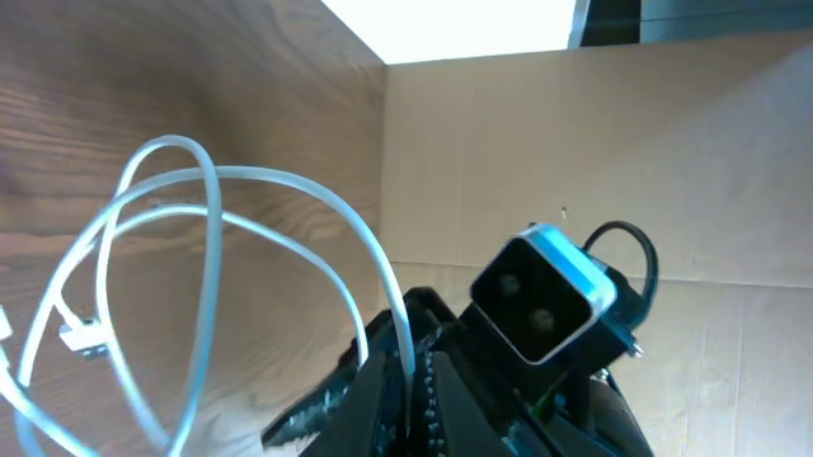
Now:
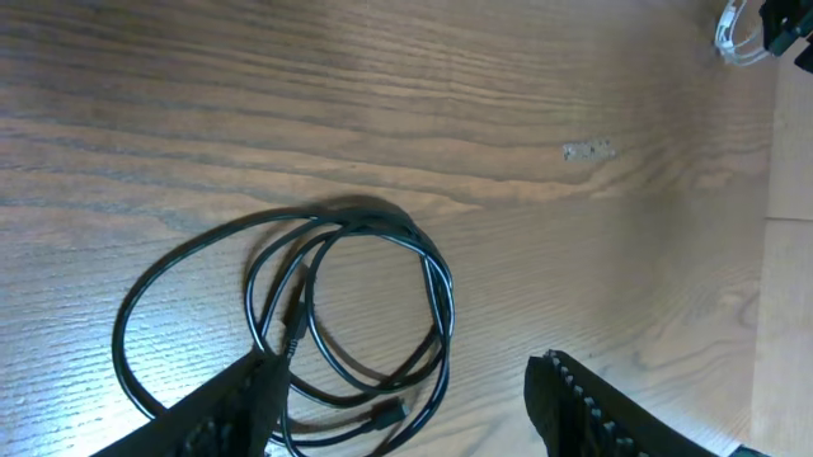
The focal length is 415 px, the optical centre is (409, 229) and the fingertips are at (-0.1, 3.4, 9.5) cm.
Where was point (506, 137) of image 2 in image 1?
[55, 186]
